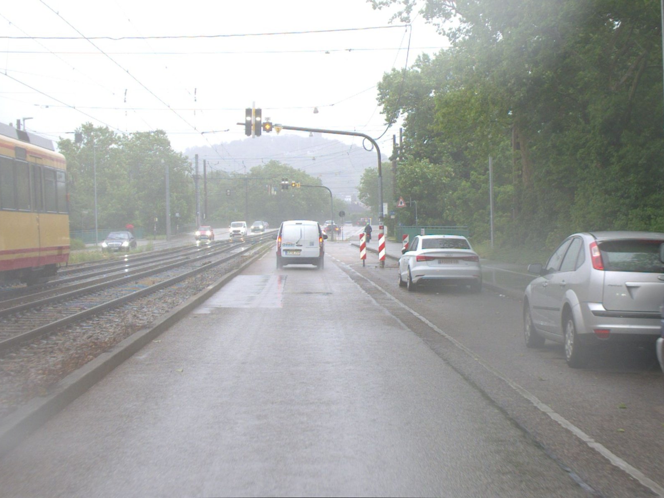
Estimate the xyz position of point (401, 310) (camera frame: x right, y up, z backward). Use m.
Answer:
(1.30, -1.12, -26.34)

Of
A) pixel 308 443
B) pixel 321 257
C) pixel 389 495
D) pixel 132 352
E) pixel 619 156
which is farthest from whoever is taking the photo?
pixel 321 257

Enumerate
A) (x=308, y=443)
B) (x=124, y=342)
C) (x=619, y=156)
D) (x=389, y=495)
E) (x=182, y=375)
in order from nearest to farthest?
1. (x=389, y=495)
2. (x=308, y=443)
3. (x=182, y=375)
4. (x=124, y=342)
5. (x=619, y=156)

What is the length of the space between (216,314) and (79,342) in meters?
6.43

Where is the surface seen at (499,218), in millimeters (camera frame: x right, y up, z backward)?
(8577, 1545, -72765)

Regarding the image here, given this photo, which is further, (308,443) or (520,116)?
(520,116)

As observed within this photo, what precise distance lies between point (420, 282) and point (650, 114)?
11.7 metres

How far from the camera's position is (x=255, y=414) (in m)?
11.5

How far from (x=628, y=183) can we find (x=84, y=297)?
1644 cm

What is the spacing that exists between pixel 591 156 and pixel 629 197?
358cm

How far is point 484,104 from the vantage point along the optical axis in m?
58.5

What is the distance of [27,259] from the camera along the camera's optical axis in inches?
1201

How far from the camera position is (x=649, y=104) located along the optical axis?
137 feet

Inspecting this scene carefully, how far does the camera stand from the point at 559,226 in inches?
1884

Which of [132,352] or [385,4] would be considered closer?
[132,352]

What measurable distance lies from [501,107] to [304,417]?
136 ft

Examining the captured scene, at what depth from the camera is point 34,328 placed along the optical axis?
2130 centimetres

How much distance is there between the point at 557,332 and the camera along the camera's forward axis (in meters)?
17.1

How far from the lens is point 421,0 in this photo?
2296 inches

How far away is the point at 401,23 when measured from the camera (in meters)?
58.9

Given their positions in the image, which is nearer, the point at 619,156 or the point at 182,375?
the point at 182,375

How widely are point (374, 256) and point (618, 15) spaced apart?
61.6 ft

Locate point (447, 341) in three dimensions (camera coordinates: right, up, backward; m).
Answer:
(1.55, -1.23, -19.01)
